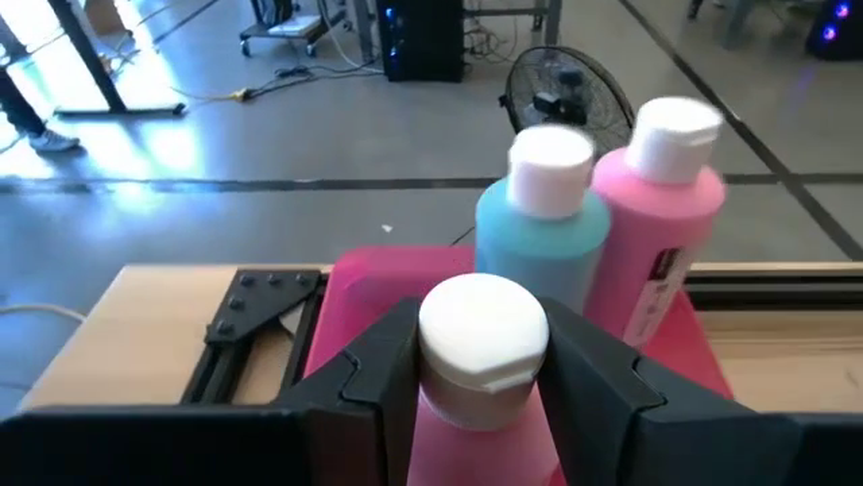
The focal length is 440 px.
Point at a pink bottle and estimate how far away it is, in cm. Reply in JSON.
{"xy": [657, 184], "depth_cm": 16.3}
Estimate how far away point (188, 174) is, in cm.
197.1
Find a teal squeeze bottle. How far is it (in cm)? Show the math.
Pixel: (544, 218)
Opposite edges: (489, 188), (607, 233)
Size in pixels = √((607 − 489)² + (233 − 188)²) = 126 px
Actual size ≈ 4.6 cm
Depth = focal length × actual size ÷ size in pixels = 440 × 4.6 ÷ 126 = 16.1 cm
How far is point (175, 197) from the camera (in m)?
1.85
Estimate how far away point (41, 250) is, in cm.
162.9
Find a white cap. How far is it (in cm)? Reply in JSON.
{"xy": [678, 122], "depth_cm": 15.8}
